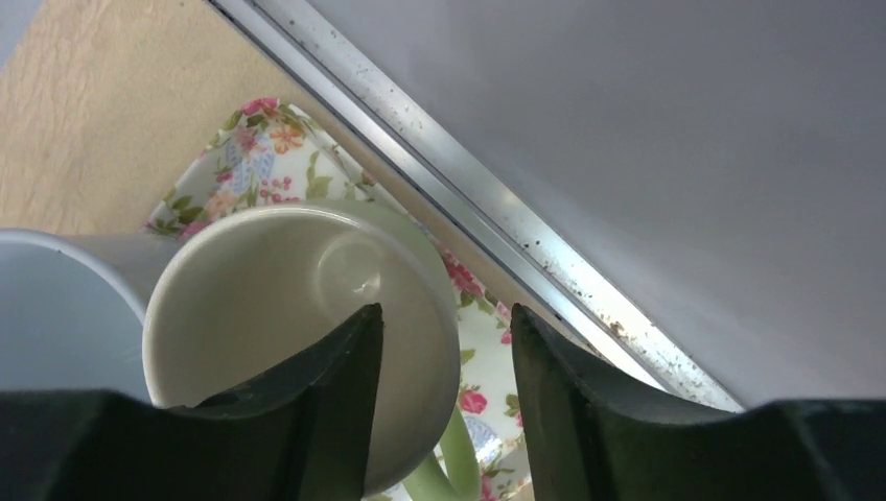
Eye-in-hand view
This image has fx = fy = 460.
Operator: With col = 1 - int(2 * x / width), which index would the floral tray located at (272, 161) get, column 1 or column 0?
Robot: Column 1.
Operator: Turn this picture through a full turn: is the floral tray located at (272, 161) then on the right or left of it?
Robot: Left.
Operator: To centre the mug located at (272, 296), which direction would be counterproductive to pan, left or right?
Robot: Right.
